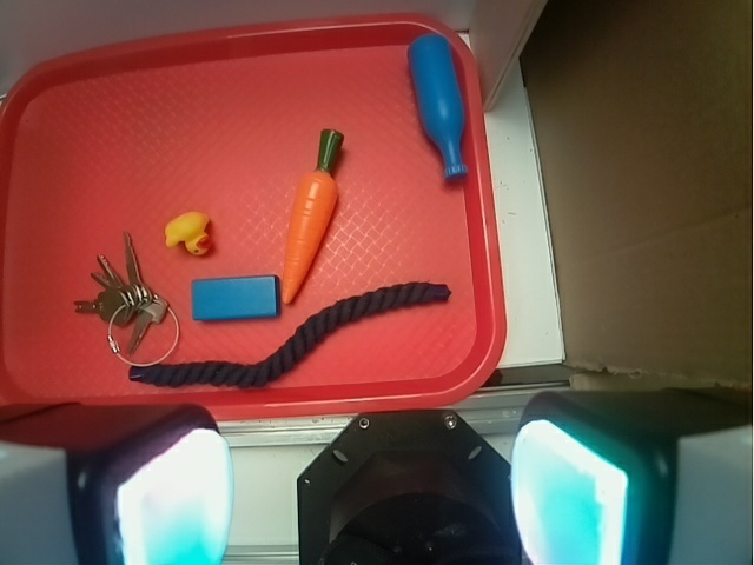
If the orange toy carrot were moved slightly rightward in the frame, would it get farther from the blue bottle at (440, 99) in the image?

no

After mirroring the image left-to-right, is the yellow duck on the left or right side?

right

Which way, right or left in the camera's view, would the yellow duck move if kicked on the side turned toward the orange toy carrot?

left

